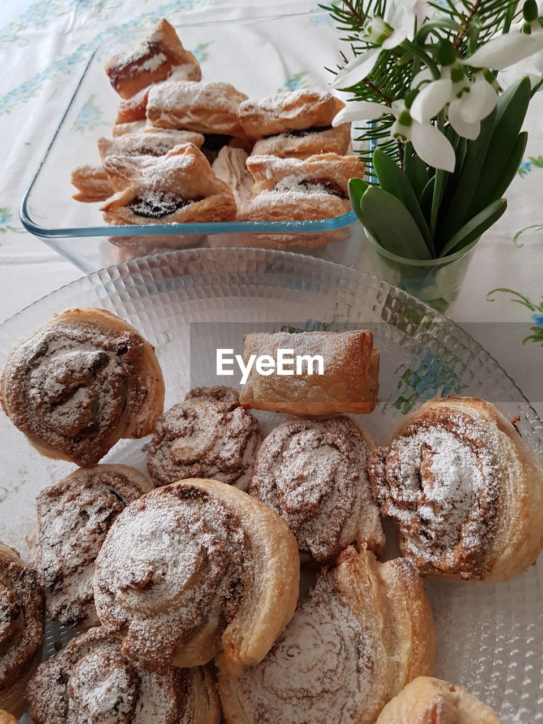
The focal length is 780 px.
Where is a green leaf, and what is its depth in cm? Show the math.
Position in the image: (501, 140)
Edges: (468, 217), (525, 77)
Size in the image = √((525 - 468)² + (217 - 77)²) = 151 px
Physical size ≈ 6.8 cm
Depth = focal length × physical size / size in the image = 780 × 6.8 / 151 = 35.1 cm
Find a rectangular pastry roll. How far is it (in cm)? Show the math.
Position in the image: (315, 387)
Edges: (248, 375), (377, 371)
Size in the image = √((377 - 248)² + (375 - 371)²) = 129 px
Physical size ≈ 6.2 cm
Depth = focal length × physical size / size in the image = 780 × 6.2 / 129 = 37.5 cm
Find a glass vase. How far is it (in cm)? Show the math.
Position in the image: (422, 274)
Edges: (370, 262), (462, 281)
Size in the image = √((462 - 370)² + (281 - 262)²) = 94 px
Physical size ≈ 4.9 cm
Depth = focal length × physical size / size in the image = 780 × 4.9 / 94 = 40.7 cm
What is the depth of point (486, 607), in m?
0.337
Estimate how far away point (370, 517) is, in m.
0.355
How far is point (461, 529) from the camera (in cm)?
32.9
